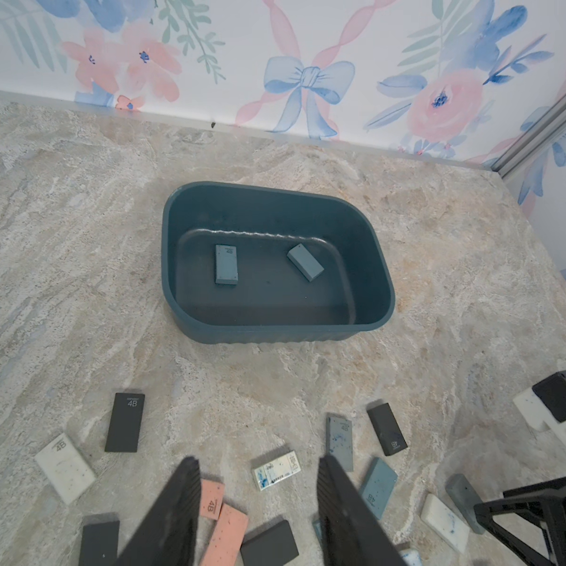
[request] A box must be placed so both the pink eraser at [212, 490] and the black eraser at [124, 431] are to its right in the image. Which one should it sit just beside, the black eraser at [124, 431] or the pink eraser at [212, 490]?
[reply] The black eraser.
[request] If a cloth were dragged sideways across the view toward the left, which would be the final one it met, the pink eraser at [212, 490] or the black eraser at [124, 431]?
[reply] The black eraser.
